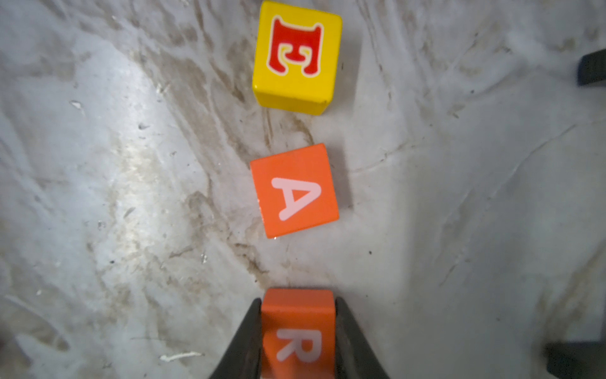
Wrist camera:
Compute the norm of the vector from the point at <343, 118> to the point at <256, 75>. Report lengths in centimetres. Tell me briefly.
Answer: roughly 4.2 centimetres
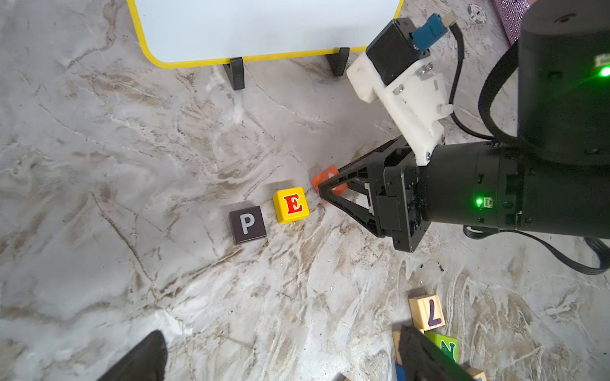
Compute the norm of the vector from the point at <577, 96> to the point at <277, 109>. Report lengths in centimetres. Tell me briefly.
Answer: roughly 23.8 centimetres
